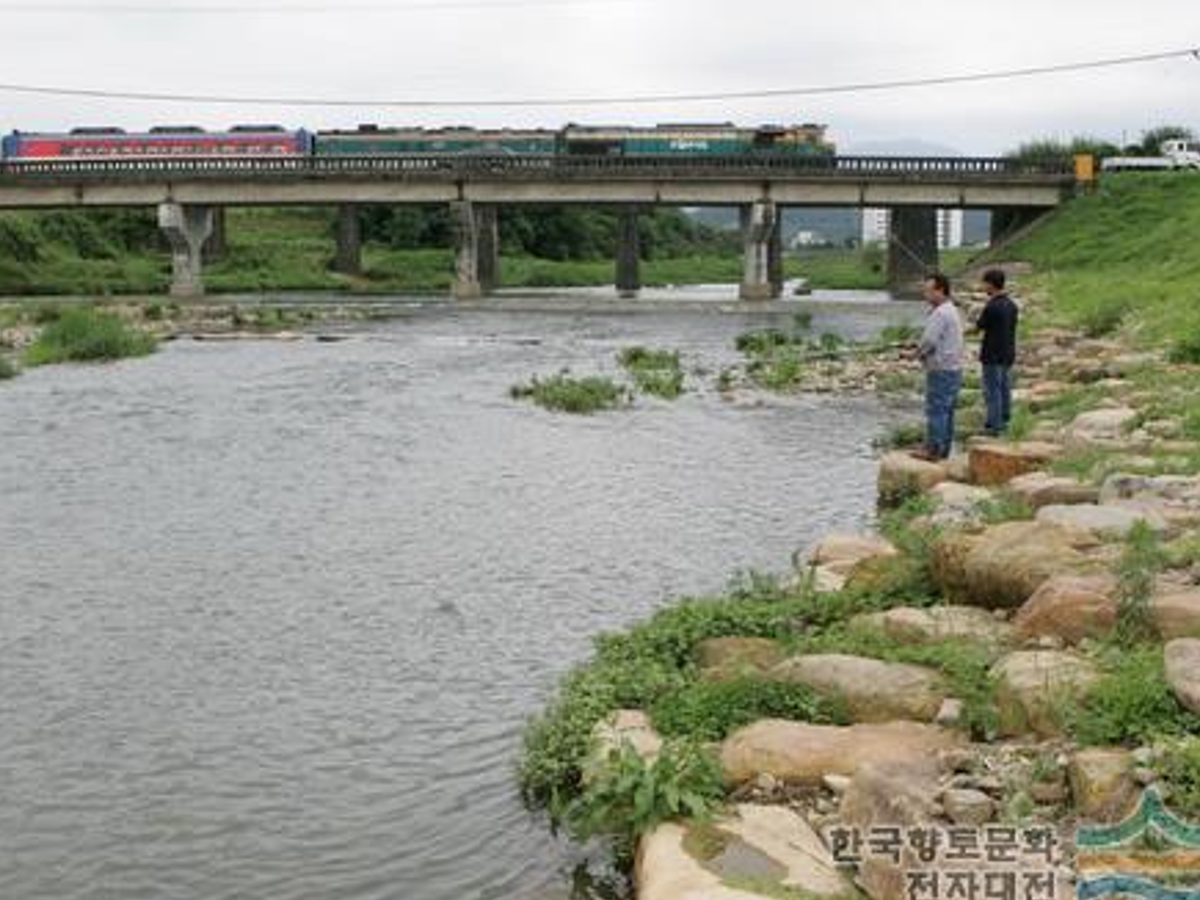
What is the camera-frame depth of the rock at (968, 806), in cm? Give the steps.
Edges: (941, 806), (996, 806)
Physical size parallel to the image plane: about 29.3 cm
Apparent size = 996 - 941 = 55 px
Focal length: about 1390 px
Distance from the camera = focal length * physical size / apparent size = 1390 * 29.3 / 55 = 740.5 cm
